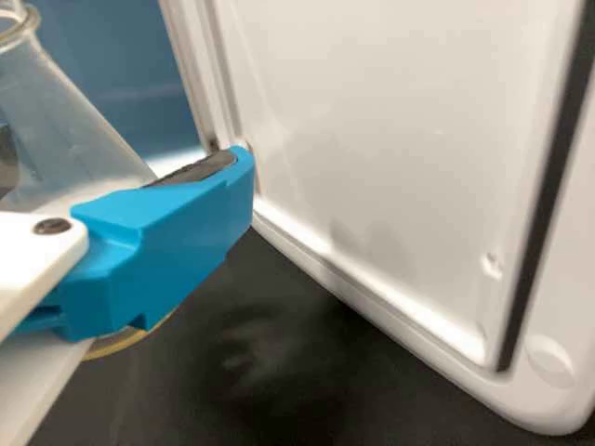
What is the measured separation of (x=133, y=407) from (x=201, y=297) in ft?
0.261

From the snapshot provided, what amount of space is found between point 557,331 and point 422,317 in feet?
0.210

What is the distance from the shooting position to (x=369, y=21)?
14.7 cm

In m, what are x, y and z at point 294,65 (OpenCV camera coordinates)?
(0.000, -0.076, 0.194)

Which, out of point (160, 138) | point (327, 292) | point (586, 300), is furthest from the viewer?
point (160, 138)

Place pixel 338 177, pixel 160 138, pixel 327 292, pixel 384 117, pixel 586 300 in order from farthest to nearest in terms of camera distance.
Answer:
pixel 160 138
pixel 327 292
pixel 338 177
pixel 384 117
pixel 586 300

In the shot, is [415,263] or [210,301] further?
[210,301]

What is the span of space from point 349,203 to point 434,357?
84 mm

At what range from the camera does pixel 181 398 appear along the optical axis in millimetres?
221

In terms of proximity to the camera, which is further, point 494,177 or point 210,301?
point 210,301

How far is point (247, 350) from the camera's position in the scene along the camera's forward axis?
0.238 m

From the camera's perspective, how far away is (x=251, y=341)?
0.796 ft

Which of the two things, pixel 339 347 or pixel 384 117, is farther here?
pixel 339 347

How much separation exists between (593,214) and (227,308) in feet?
0.686

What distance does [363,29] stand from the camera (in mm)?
150

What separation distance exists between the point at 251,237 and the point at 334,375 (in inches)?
5.58

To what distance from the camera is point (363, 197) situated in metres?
0.196

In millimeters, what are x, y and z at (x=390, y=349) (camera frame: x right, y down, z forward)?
(53, 69, 222)

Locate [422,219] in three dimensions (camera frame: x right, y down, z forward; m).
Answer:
(0.054, -0.002, 0.169)

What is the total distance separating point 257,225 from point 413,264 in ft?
0.487

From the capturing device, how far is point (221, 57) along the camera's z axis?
0.808 ft

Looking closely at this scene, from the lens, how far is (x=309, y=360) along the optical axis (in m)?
0.225

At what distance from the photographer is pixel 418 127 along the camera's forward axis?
0.149 m
